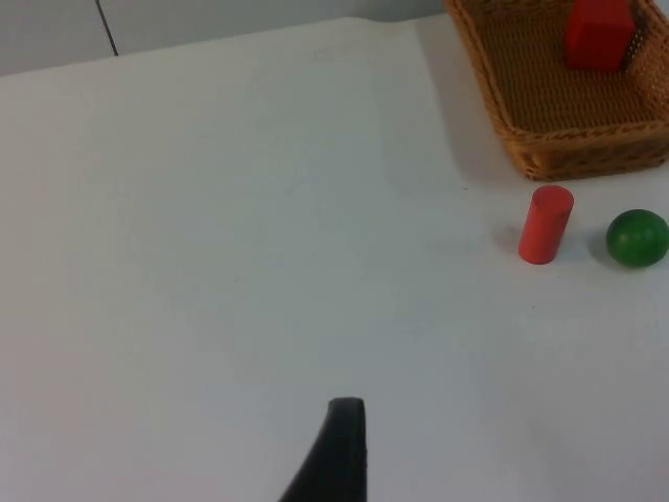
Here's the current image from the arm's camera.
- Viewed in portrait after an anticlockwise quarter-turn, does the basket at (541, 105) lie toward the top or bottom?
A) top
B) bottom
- A
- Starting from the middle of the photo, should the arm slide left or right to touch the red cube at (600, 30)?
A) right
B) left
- A
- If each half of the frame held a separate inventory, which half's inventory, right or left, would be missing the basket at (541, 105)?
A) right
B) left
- B
